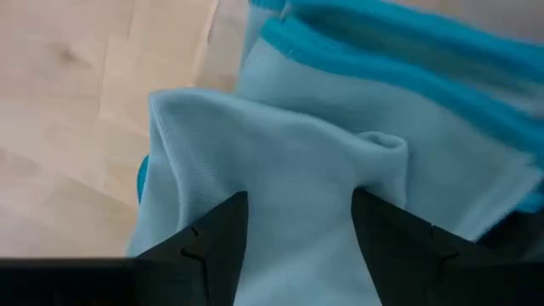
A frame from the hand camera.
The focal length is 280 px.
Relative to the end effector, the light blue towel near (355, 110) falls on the right.
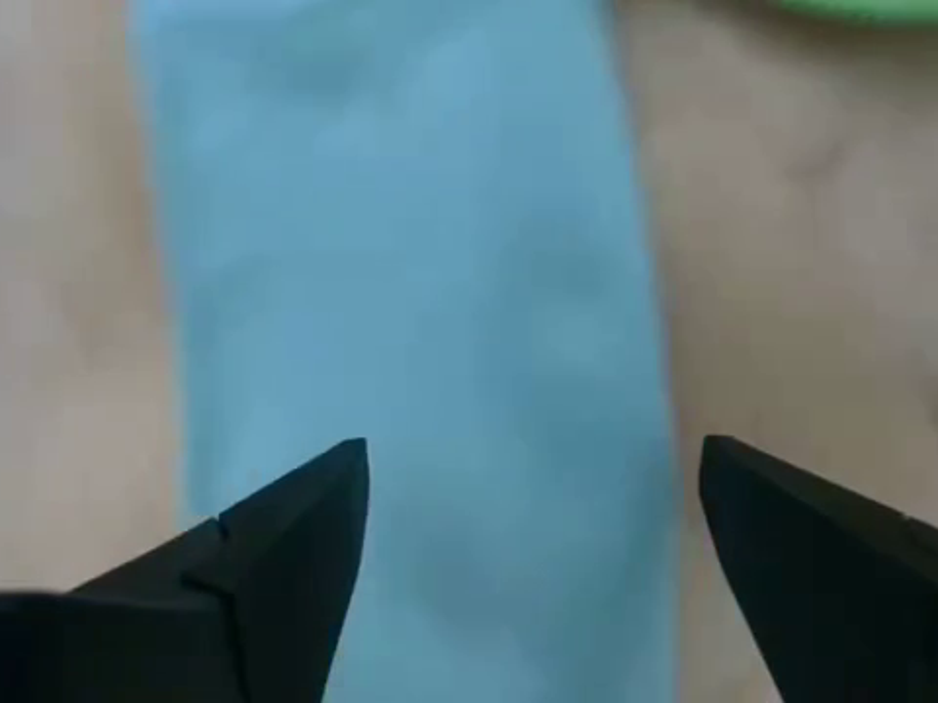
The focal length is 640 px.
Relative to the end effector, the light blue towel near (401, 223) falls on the left.
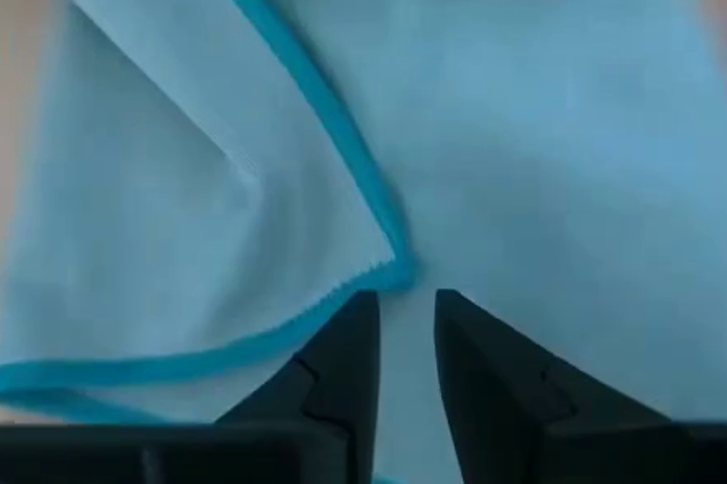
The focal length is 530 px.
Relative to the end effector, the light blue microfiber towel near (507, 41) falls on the right.
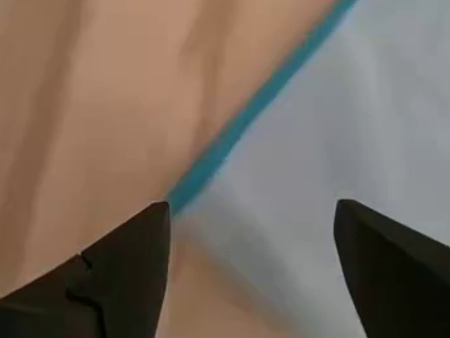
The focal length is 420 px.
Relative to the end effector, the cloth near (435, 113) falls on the right.
